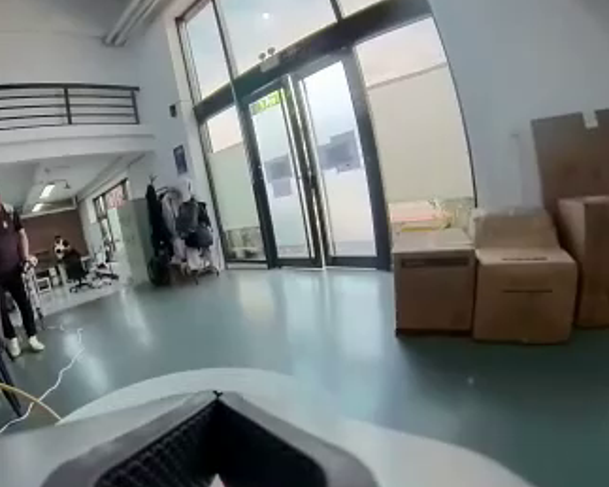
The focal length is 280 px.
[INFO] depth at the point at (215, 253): 408 cm
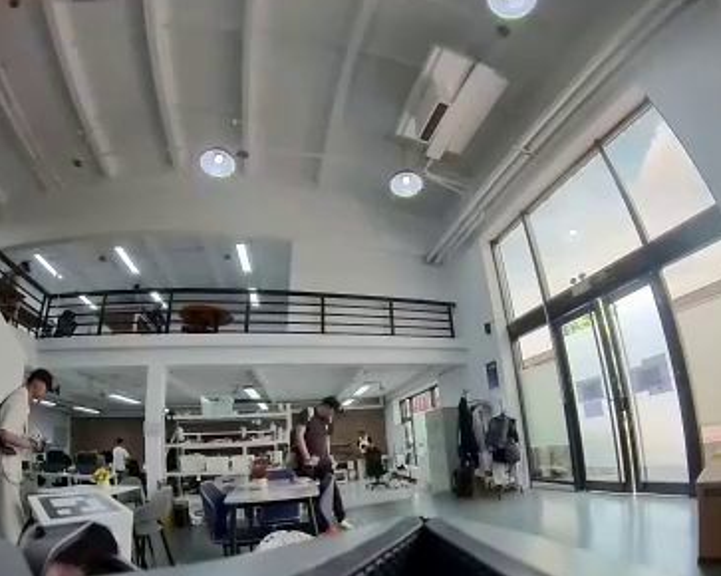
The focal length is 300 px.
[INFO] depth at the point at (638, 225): 252 cm
